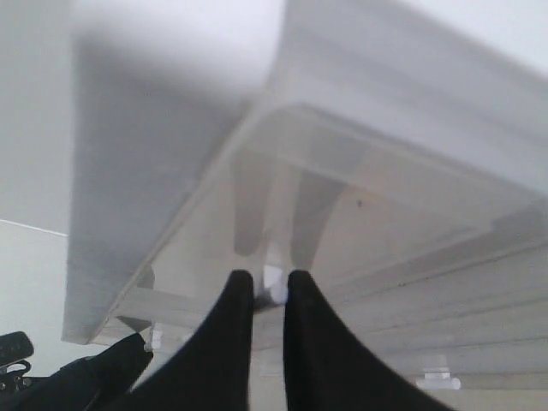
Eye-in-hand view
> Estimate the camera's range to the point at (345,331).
Somewhere near 8.6 cm.
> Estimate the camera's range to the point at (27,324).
Somewhere near 82.6 cm.
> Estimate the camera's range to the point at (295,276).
Somewhere near 11.3 cm.
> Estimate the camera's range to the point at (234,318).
Somewhere near 8.9 cm.
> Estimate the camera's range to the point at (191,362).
Somewhere near 7.3 cm.
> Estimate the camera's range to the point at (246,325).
Somewhere near 9.1 cm.
